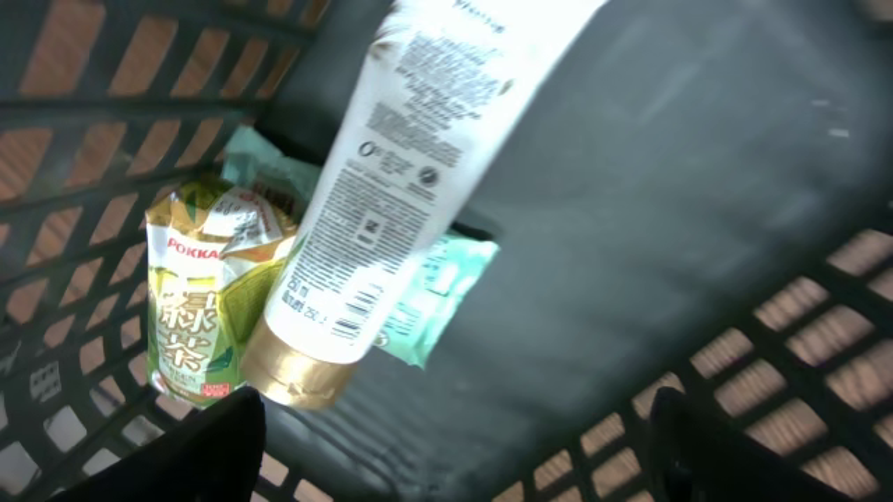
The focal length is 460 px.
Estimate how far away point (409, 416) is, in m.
0.280
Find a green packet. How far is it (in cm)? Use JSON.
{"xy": [281, 176], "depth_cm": 20.6}
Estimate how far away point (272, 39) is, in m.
0.167
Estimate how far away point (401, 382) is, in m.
0.270
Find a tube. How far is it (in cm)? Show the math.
Position in the image: (463, 56)
Endpoints: (339, 133), (457, 213)
Apparent size = sqrt((457 - 339)^2 + (213 - 133)^2) = 143 px
Actual size: about 5.5 cm
Depth = focal length * actual size / apparent size = 460 * 5.5 / 143 = 17.7 cm
